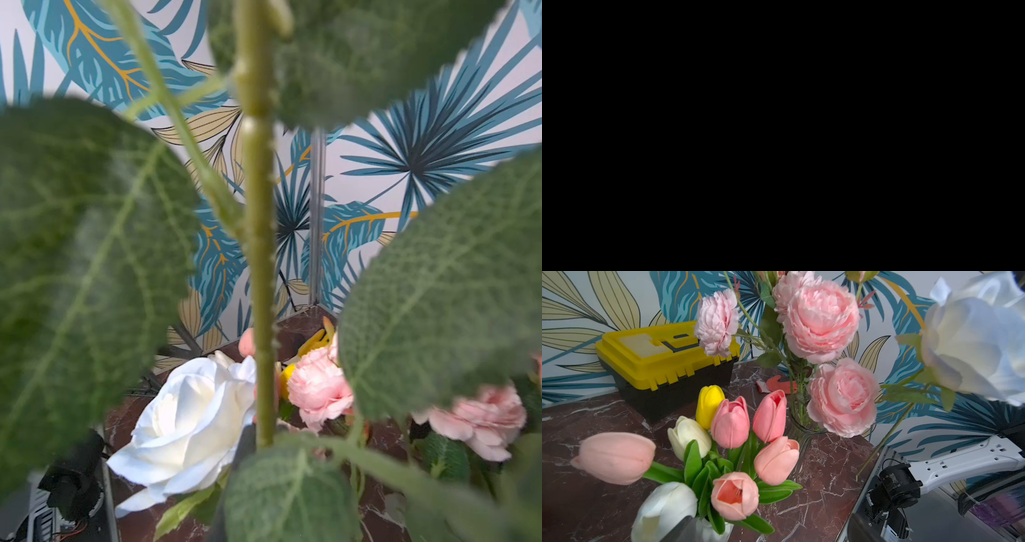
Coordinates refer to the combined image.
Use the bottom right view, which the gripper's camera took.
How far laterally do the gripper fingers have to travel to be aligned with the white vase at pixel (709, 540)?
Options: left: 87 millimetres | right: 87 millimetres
left: 87 millimetres
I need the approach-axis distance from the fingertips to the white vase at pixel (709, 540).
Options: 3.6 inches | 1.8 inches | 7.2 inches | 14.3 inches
3.6 inches
